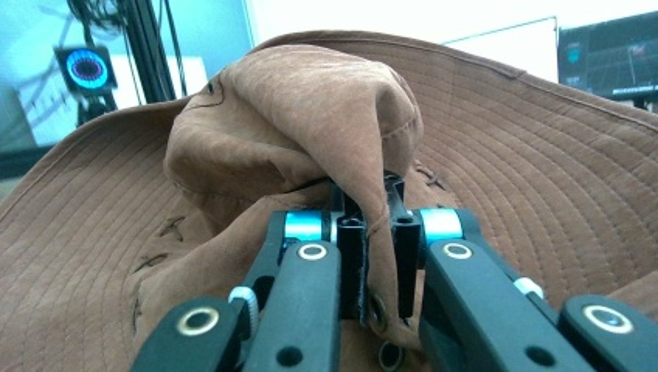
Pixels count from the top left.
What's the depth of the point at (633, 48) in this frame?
126.0 cm
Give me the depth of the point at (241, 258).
12.3 cm
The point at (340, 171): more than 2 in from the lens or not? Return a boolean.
True
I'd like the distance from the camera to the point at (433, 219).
8.9 cm
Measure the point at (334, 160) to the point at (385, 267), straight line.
3.1 cm
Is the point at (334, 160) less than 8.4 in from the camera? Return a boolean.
True
